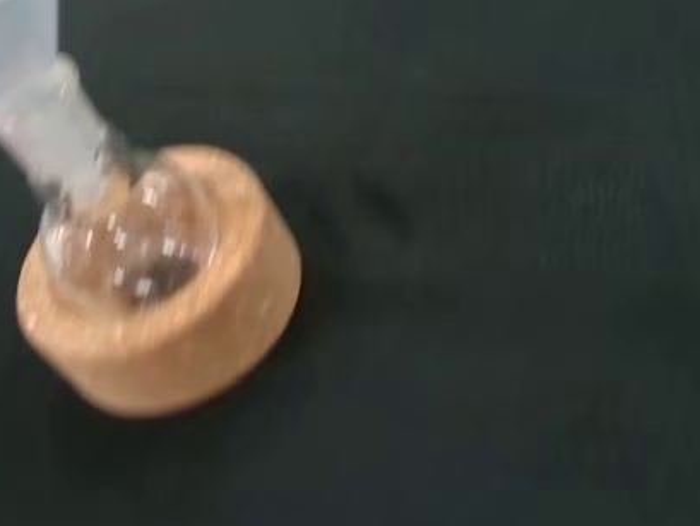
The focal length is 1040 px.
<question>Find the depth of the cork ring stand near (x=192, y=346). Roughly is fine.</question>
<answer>282 mm</answer>
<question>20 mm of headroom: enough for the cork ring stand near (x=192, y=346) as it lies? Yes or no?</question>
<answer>no</answer>
